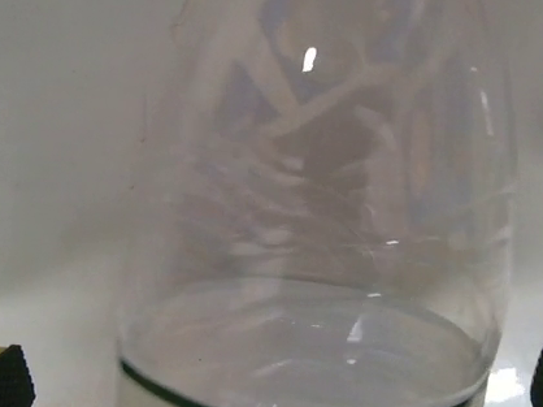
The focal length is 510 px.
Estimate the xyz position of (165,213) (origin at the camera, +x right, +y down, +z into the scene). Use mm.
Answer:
(-25, 2, 121)

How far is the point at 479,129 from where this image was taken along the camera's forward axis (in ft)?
0.389

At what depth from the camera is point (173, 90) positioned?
4.59 inches

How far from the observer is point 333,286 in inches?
4.88

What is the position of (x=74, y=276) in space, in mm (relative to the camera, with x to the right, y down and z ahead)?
(-47, 17, 123)

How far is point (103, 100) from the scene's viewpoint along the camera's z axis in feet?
0.383

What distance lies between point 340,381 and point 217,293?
0.116 feet

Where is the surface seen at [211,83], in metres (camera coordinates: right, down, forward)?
(-0.014, -0.028, 0.117)

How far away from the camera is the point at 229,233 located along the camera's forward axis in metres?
0.122

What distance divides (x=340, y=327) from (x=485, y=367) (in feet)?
0.126

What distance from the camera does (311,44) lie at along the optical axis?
11.6cm

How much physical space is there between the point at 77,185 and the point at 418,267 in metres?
0.083

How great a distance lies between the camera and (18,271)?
0.402 feet

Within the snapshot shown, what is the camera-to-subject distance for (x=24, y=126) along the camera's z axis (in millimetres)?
117

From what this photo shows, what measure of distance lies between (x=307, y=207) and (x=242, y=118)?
1.01 inches

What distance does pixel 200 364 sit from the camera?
0.386 ft

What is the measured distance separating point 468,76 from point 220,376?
89 millimetres

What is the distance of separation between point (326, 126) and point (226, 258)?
0.039 metres
